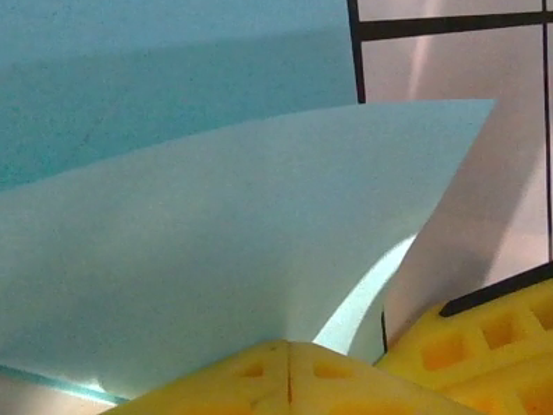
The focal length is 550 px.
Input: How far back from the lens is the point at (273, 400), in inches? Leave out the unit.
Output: 2.9
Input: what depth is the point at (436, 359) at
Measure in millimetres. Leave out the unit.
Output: 120
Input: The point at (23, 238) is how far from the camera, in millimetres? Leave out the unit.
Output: 65
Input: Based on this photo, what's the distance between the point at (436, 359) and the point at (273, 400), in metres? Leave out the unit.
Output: 0.059
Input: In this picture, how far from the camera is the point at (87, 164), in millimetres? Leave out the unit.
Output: 71
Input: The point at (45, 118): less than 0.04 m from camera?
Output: No
